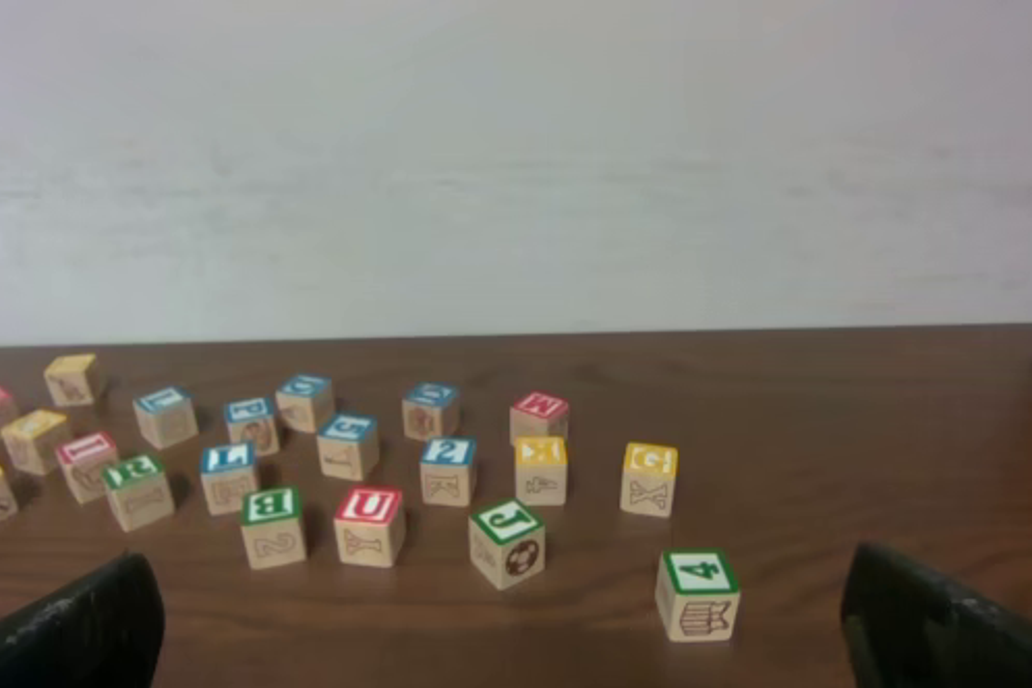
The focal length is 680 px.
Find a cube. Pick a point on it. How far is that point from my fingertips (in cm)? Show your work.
Where the fingertips would meet: pixel (489, 616), depth ≈ 9.5 cm
Cube: pixel (697, 593), depth ≈ 30.6 cm
Ahead = object depth - fingertip depth = 30.6 - 9.5 = 21.1 cm
Right of the fingertips ≈ 9.4 cm
Down from the fingertips ≈ 6.8 cm
Total distance = √(ahead² + right² + down²) = √(21.1² + 9.4² + 6.8²) = 24.1 cm
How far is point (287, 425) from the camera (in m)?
0.49
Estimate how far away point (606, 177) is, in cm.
57.8
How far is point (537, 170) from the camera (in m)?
0.57
